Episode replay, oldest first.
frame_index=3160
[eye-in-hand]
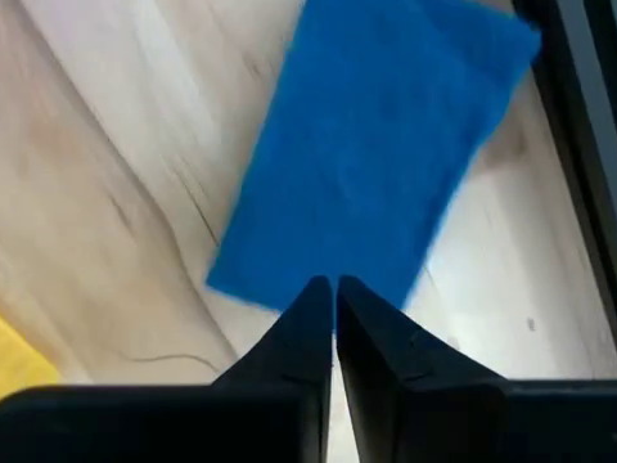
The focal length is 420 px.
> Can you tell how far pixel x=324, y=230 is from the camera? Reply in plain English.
Pixel x=324, y=230 appears at a camera distance of 134 mm.
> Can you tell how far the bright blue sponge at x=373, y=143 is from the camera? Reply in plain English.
The bright blue sponge at x=373, y=143 is at a depth of 127 mm.
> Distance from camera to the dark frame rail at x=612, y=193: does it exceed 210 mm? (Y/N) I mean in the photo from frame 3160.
N
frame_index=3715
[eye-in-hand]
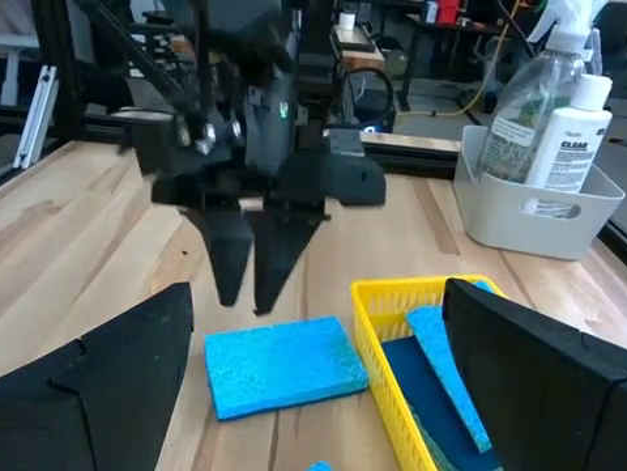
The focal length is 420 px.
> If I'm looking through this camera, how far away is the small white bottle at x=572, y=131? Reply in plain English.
The small white bottle at x=572, y=131 is at a depth of 418 mm.
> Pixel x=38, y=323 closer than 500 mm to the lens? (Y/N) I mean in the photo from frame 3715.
Y
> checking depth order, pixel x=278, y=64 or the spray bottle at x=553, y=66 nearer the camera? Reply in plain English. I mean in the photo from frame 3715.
Of the spray bottle at x=553, y=66 and pixel x=278, y=64, the one nearer the lens is pixel x=278, y=64.
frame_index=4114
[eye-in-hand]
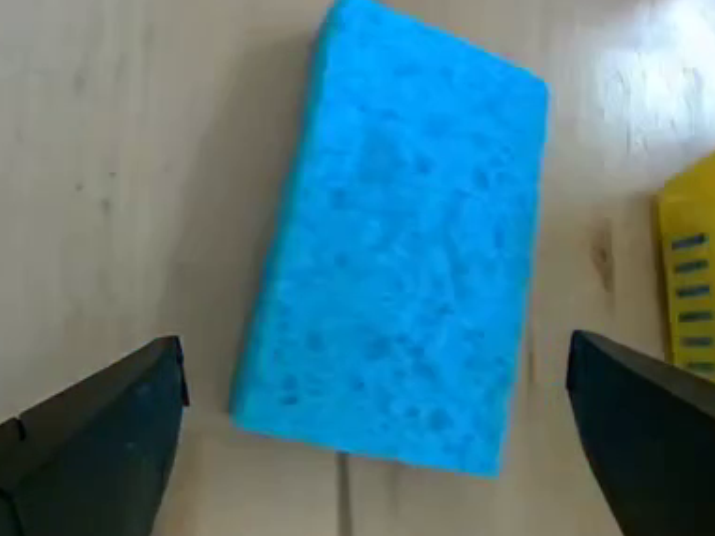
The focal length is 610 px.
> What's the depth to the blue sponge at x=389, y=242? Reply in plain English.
The blue sponge at x=389, y=242 lies at roughly 137 mm from the camera.
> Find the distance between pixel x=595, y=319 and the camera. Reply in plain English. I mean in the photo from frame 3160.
The distance from the camera to pixel x=595, y=319 is 153 mm.
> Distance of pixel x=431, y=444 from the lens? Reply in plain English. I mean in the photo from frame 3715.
Pixel x=431, y=444 sits 264 mm from the camera.
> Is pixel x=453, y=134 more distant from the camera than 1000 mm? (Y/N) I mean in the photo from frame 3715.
Y
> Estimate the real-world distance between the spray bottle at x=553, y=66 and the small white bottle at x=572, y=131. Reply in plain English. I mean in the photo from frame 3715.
The straight-line distance between the spray bottle at x=553, y=66 and the small white bottle at x=572, y=131 is 76 mm.
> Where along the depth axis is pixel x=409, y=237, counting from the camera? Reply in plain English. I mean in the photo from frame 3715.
From where the picture was taken, pixel x=409, y=237 is about 485 mm away.
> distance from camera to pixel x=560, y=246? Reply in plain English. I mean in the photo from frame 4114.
The z-distance from the camera to pixel x=560, y=246 is 176 mm.
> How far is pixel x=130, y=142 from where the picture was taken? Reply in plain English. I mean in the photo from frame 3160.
The distance from the camera to pixel x=130, y=142 is 134 mm.
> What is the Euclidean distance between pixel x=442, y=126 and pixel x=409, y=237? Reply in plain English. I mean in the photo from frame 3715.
The estimated distance from pixel x=409, y=237 to pixel x=442, y=126 is 3181 mm.
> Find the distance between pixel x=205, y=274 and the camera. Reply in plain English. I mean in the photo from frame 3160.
The photo places pixel x=205, y=274 at a depth of 146 mm.
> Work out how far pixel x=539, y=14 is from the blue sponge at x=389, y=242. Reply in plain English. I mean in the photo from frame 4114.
A straight line from pixel x=539, y=14 to the blue sponge at x=389, y=242 would be 97 mm long.
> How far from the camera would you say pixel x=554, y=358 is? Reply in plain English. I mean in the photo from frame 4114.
Pixel x=554, y=358 lies at roughly 171 mm from the camera.
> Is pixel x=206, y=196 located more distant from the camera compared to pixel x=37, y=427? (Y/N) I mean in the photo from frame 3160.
Y
